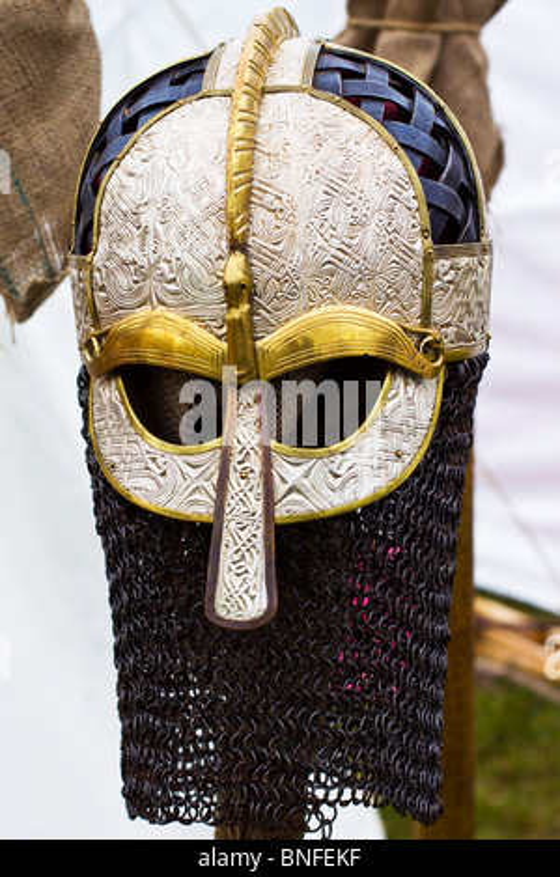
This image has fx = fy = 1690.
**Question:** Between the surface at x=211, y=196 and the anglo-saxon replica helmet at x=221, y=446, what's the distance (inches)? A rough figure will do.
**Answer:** 5 inches

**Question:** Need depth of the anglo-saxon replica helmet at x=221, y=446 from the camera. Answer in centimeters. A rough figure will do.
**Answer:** 89 centimeters

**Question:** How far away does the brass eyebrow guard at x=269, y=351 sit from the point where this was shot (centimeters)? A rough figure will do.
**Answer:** 89 centimeters

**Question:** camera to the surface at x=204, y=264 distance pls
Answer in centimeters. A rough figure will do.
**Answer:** 89 centimeters

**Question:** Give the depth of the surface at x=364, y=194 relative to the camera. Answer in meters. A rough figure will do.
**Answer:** 0.90 meters

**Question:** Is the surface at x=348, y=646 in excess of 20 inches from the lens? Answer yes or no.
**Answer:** yes

